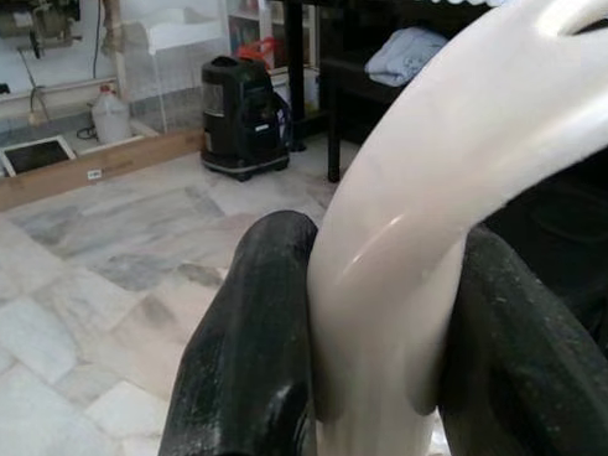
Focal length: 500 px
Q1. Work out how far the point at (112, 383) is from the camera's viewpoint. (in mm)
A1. 1053 millimeters.

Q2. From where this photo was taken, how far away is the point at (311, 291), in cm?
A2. 6.7 centimeters.

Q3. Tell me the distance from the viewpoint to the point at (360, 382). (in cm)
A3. 6.9 centimeters.

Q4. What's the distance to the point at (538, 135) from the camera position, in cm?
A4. 7.8 centimeters.

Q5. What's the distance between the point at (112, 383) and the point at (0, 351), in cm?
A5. 30.7 centimeters.

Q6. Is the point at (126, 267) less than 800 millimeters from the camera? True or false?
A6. False.

